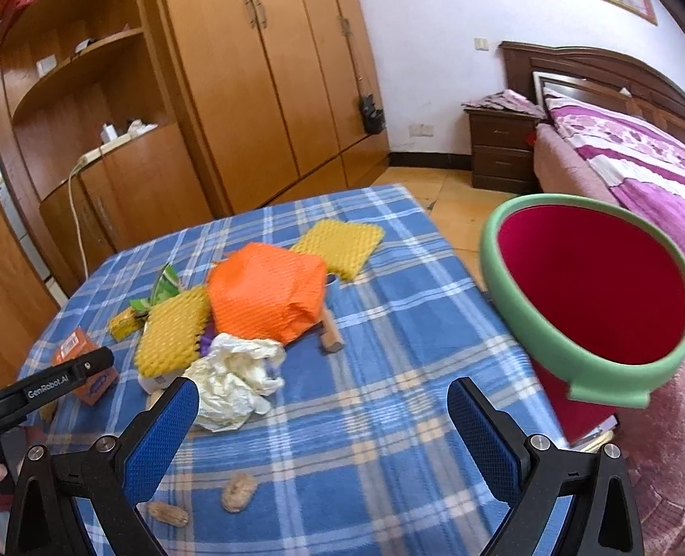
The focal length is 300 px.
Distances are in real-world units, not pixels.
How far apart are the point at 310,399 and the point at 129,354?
19.8 centimetres

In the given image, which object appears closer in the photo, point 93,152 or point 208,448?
point 208,448

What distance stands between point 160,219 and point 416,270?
0.813m

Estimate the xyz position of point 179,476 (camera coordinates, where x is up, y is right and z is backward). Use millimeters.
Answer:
(-125, -102, -135)

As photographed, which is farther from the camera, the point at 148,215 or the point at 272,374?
the point at 148,215

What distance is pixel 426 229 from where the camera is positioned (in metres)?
0.315

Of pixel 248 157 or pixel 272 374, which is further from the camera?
pixel 248 157

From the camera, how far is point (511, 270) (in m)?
0.302

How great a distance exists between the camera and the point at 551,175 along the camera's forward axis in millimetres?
996

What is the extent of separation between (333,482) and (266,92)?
117.1 centimetres

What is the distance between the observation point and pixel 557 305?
337 mm

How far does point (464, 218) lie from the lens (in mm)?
1432

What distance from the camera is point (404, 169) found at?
6.931 ft

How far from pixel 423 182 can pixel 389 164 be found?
0.436 metres

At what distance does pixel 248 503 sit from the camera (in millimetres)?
122

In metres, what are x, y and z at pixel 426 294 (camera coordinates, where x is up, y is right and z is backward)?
(-0.013, 0.068, -0.232)

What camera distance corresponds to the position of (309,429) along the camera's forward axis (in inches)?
6.24

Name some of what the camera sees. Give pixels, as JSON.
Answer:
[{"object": "bin", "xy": [586, 374]}]
